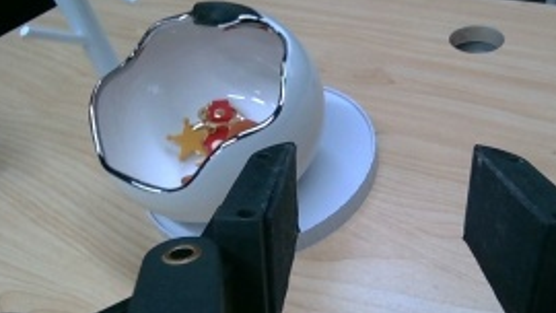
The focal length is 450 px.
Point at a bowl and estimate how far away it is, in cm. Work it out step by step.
Pixel: (297, 108)
Endpoints: (102, 161), (310, 57)
Apparent span = √((310 - 102)² + (161 - 57)²) = 233 px
Real span ≈ 13.0 cm
Depth = focal length × real span / apparent span = 450 × 13.0 / 233 = 25.1 cm
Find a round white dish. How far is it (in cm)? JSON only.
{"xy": [349, 159], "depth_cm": 30.4}
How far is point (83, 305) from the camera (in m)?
0.265
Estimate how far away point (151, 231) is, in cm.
29.8
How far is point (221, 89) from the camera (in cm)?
32.5
